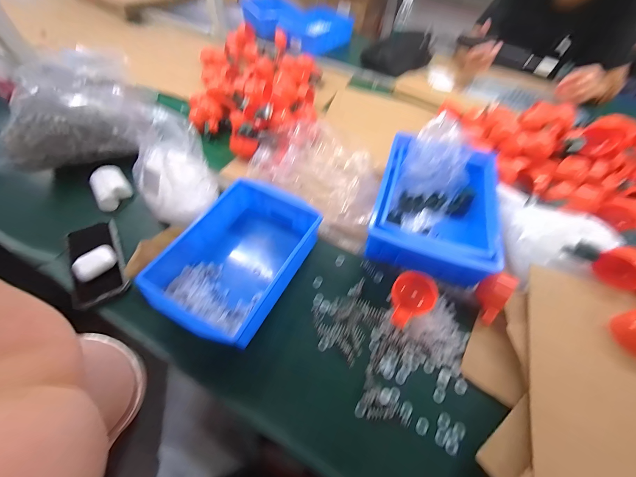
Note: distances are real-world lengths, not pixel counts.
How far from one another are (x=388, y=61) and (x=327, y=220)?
66.2 centimetres

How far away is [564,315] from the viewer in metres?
0.40

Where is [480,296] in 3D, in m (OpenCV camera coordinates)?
(0.258, 0.091, 0.425)

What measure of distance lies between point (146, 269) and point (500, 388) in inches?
20.19

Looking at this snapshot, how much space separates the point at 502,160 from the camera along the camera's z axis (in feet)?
1.88

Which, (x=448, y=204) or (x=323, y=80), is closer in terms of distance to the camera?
(x=448, y=204)

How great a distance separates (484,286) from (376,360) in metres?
0.21

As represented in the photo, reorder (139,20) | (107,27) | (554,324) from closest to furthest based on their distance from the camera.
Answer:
(554,324), (107,27), (139,20)

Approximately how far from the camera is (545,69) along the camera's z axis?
2.383 feet

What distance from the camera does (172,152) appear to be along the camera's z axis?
1.411 ft

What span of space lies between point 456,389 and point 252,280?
0.34 metres

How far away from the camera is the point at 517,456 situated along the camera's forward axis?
0.31m

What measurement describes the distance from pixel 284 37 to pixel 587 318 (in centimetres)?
108.5

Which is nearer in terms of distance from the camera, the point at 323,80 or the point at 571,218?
the point at 571,218

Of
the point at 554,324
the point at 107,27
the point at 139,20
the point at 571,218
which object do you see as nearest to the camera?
the point at 554,324

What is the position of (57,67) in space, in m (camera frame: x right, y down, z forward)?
(-0.594, -0.388, 0.608)

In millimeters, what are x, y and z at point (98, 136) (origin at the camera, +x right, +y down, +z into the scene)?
(-424, -196, 515)

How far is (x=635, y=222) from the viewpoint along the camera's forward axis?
1.522 feet

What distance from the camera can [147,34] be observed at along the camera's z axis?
3.591 feet

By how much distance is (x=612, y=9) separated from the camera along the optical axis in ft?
2.67

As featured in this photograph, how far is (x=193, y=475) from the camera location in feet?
1.41

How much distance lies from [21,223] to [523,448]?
0.88 m

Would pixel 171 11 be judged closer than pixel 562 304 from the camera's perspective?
No
